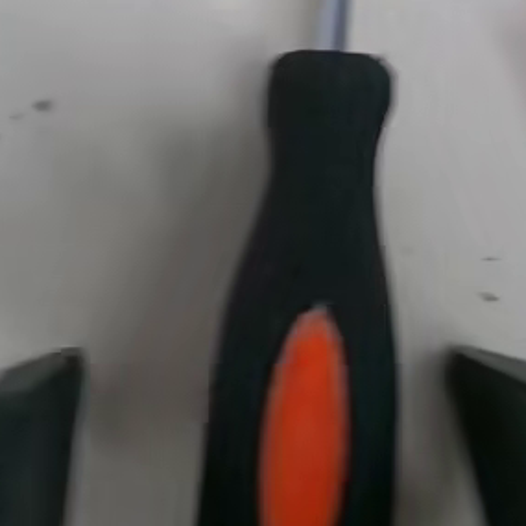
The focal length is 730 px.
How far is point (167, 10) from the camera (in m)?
0.11
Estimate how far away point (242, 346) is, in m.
0.09
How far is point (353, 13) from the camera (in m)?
0.11
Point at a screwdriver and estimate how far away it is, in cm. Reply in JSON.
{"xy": [296, 427], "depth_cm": 8.3}
